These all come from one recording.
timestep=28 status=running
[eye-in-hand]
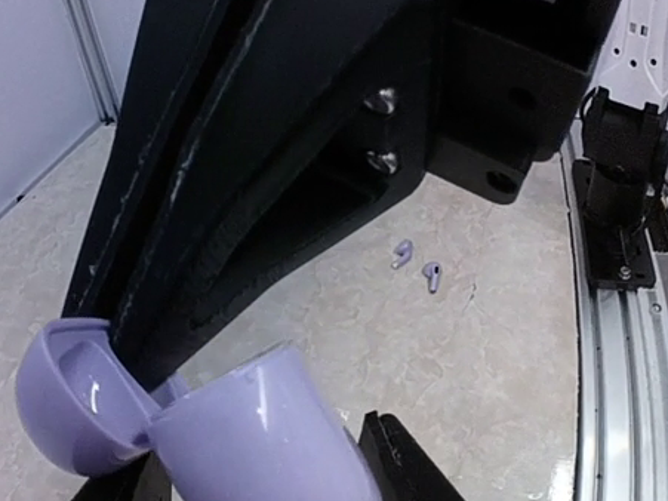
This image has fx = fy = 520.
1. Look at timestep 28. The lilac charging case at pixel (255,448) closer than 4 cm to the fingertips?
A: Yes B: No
A
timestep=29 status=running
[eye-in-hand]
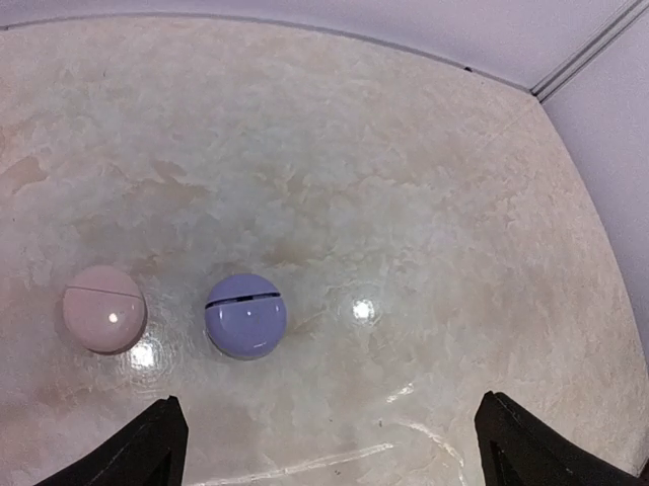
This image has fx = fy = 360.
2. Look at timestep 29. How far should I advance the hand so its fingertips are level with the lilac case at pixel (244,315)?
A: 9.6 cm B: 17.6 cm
A
